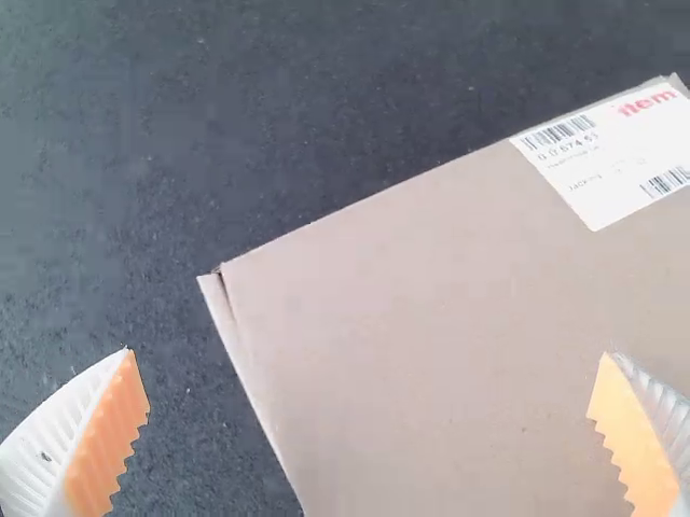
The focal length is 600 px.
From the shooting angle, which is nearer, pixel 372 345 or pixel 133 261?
pixel 372 345

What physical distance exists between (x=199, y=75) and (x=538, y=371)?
228 mm

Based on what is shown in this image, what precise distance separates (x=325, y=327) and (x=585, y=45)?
0.745ft

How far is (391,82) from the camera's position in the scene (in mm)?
280

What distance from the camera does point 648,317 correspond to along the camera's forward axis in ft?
0.502

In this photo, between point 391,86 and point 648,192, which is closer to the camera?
point 648,192

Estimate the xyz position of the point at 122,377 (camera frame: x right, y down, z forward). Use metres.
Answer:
(-0.053, 0.023, 0.116)

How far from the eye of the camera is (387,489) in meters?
0.145

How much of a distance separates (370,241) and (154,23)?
22.7 cm

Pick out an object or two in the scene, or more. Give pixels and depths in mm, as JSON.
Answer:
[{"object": "white label", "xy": [609, 162], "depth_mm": 169}]

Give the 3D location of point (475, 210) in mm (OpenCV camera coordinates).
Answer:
(30, -17, 167)

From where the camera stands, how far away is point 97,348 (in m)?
0.247

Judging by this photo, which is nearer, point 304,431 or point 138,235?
point 304,431

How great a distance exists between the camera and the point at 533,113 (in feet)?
0.897

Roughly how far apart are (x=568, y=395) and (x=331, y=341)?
0.066m

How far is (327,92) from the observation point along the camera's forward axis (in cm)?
27.9

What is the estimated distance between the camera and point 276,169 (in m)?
0.268

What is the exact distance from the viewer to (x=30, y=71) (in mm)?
294
